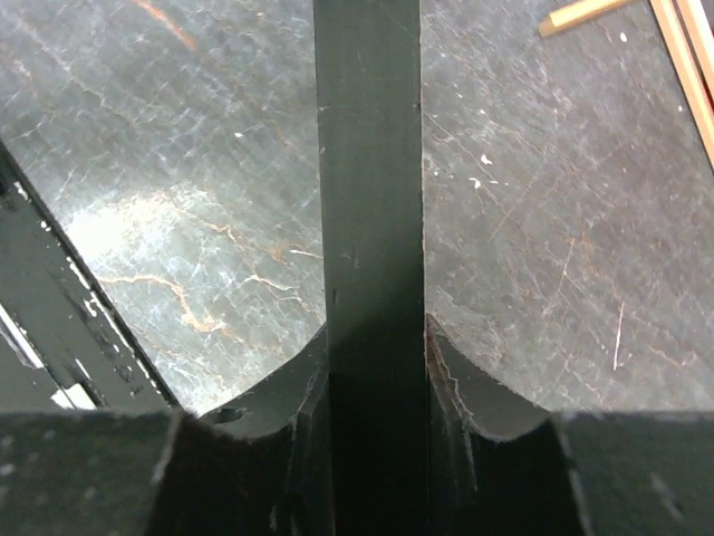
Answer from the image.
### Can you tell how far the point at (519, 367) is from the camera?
465 mm.

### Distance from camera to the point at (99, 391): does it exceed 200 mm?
Yes.

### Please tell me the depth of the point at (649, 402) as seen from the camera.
The camera is 490 mm from the point at (649, 402).

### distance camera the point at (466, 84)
Roughly 451 mm.

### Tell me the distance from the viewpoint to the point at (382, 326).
Maybe 98 mm.

